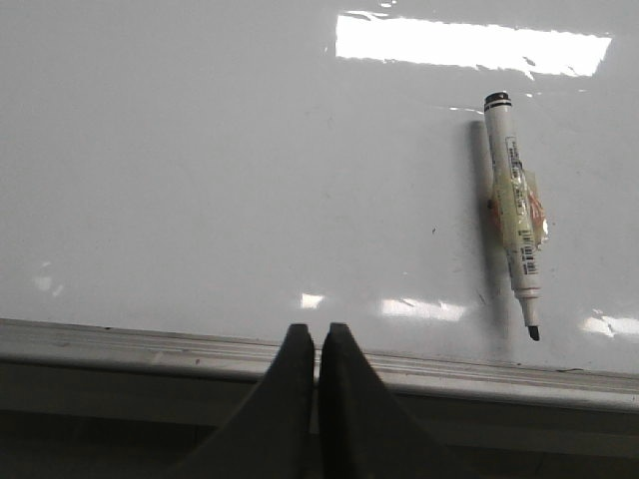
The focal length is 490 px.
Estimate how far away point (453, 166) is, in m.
0.289
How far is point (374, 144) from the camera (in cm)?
28.7
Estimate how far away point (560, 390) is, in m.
0.269
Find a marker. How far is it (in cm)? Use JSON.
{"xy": [511, 187], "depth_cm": 26.5}
